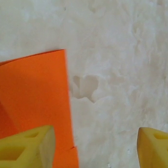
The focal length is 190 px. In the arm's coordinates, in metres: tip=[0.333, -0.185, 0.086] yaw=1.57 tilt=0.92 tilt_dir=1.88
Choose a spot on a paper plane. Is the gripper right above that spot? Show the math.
Paper plane: at (16, 94)
Where the gripper would land: (18, 100)
Gap right in the image ~ -0.001 m
Gap up in the image ~ 0.005 m
Image right, in the arm's axes = (cos(yaw), sin(yaw)) = (cos(1.57), sin(1.57)) = (0.001, 1.000)
Image up, in the arm's axes = (-sin(yaw), cos(yaw)) = (-1.000, 0.001)
Move = gap right * image right + gap up * image up = -0.001 * (0.001, 1.000) + 0.005 * (-1.000, 0.001) = (-0.005, -0.001) m
Target = tip + move = (0.333, -0.185) + (-0.005, -0.001) = (0.328, -0.186) m
Distance to move = sqrt((-0.005)**2 + (-0.001)**2) = 0.005 m
Lined up (within 0.02 m)? 0.005 < 0.02, so yes
